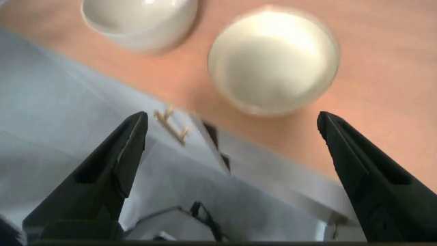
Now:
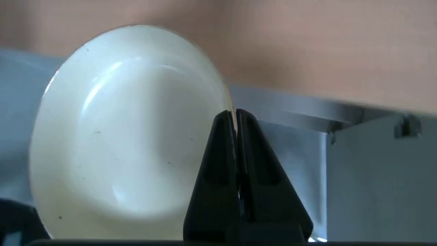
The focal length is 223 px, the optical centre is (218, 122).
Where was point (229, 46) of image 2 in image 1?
[292, 120]
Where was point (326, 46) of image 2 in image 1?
[391, 150]
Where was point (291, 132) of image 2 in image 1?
[290, 212]
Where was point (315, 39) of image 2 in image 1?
[380, 140]
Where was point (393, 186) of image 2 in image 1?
out of view
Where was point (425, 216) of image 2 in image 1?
out of view
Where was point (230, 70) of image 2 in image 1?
[290, 144]
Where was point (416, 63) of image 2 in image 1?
out of view
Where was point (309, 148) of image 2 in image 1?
[305, 236]
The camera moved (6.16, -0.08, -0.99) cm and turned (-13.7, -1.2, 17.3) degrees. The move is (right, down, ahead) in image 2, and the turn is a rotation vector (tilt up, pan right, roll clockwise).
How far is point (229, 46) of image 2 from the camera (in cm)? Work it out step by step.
Same point in image 1: (292, 120)
Lens distortion: small
Corrected for the turn = (292, 120) rotated by (13.7, 1.2, -17.3) degrees = (288, 42)
Disparity in x = 288 − 229 = 59 px
Pixels from centre = 288 − 218 = 70 px
Depth = (focal length × move right − pixels from centre × move ahead) / disparity = (223 × 6.16 − 70 × (-0.99)) / 59 = (1373.68 − (-69.3)) / 59 = 1442.98 / 59 = 24.5 cm
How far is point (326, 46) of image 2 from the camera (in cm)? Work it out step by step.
Same point in image 1: (391, 150)
Lens distortion: small
Corrected for the turn = (391, 150) rotated by (13.7, 1.2, -17.3) degrees = (396, 41)
Disparity in x = 396 − 326 = 70 px
Pixels from centre = 396 − 218 = 178 px
Depth = (focal length × move right − pixels from centre × move ahead) / disparity = (223 × 6.16 − 178 × (-0.99)) / 70 = (1373.68 − (-176.22)) / 70 = 1549.9 / 70 = 22.1 cm
